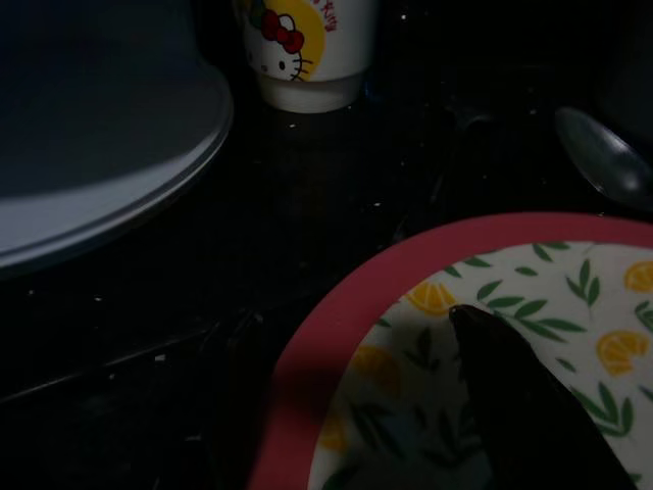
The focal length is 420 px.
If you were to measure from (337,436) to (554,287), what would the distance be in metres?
0.082

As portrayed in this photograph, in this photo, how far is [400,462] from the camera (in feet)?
0.304

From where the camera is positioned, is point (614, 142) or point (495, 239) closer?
point (495, 239)

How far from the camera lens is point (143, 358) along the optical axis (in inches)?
4.86

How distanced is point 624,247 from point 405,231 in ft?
0.260

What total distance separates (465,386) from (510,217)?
0.066 m

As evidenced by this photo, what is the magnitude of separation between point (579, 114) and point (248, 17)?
183 millimetres

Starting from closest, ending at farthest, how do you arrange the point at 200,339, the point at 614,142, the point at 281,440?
the point at 281,440, the point at 200,339, the point at 614,142

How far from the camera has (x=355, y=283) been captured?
0.406 ft

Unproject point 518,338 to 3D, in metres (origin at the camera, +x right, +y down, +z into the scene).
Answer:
(0.038, 0.019, 0.083)

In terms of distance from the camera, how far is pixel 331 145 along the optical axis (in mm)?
213

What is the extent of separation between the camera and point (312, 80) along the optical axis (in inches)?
8.84

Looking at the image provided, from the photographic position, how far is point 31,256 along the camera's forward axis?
135 mm

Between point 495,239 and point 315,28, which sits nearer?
point 495,239

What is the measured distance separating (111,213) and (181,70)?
124mm

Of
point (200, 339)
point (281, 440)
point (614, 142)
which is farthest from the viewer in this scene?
point (614, 142)

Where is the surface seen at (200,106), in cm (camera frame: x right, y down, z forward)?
(-6.5, -7.0, 20.9)

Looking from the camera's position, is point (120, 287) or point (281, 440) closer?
point (281, 440)

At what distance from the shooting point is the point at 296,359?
0.105 m

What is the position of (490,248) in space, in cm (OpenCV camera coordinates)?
(5.3, 0.1, 13.6)

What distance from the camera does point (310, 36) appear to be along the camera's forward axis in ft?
0.685

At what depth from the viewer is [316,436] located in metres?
0.093

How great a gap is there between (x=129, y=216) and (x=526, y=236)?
0.142 m
